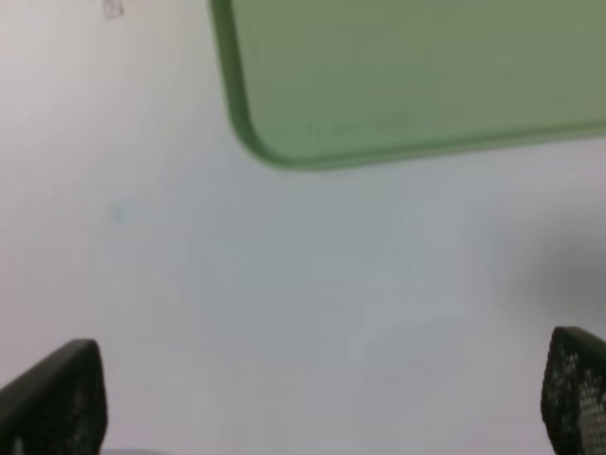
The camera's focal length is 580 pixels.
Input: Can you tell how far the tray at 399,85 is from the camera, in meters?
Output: 0.303 meters
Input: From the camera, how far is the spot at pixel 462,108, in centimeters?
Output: 30.4 centimeters
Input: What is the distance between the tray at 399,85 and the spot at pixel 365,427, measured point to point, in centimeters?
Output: 20.6 centimeters
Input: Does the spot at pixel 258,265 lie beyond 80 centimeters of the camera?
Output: No
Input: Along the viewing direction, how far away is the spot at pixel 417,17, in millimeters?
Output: 292 millimeters
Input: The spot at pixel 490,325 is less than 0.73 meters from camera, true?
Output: Yes
